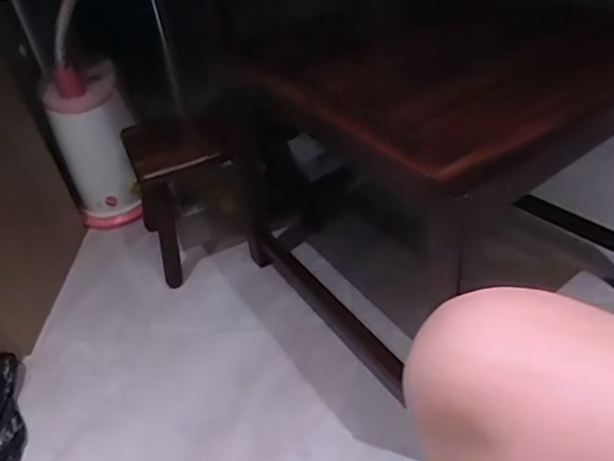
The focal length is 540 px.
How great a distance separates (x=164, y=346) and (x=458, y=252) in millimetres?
553

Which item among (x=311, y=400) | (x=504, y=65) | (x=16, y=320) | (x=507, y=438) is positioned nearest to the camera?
(x=507, y=438)

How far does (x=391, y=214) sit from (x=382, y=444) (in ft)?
1.39

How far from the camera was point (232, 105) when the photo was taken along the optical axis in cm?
94.9

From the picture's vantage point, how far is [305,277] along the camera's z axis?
91.8 cm

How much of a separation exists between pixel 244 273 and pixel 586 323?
83.1 centimetres

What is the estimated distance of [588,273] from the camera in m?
0.94

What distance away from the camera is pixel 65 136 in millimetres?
1195

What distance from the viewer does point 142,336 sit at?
967 mm

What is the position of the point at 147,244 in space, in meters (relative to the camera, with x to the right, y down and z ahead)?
(-0.373, 0.032, 1.263)

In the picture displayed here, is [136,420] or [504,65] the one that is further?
[136,420]

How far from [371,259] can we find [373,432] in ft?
1.34

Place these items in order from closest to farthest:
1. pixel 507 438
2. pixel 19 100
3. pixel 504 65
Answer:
pixel 507 438 → pixel 504 65 → pixel 19 100

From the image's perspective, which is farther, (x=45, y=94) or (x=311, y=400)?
(x=45, y=94)

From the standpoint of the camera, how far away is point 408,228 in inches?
39.94

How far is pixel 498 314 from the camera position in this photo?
0.31 metres

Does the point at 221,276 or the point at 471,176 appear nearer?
the point at 471,176

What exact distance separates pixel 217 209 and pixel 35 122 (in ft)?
1.34

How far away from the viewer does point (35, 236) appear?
104.7cm

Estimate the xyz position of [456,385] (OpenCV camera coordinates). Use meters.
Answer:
(0.084, 0.087, 0.302)

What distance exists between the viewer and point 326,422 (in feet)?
2.61

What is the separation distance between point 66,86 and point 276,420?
84.0 centimetres

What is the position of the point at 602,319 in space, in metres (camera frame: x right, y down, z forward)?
(0.174, 0.052, 0.317)
